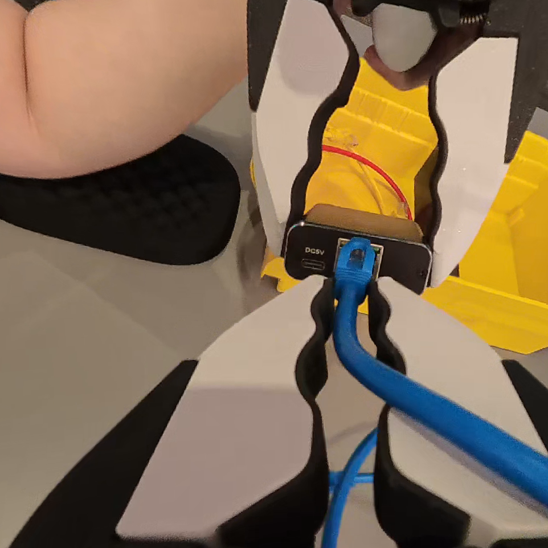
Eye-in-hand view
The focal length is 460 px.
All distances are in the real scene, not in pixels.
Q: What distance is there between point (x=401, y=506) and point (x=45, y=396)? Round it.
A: 30 cm
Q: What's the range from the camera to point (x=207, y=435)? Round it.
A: 8 cm
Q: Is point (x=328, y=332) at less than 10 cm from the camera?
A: No
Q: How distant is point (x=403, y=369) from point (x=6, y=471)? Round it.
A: 29 cm
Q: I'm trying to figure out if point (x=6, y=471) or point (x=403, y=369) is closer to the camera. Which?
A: Point (x=403, y=369)
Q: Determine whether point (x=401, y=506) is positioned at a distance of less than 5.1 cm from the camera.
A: No
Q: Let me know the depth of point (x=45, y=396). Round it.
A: 32 cm
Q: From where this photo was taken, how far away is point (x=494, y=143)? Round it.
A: 16 cm
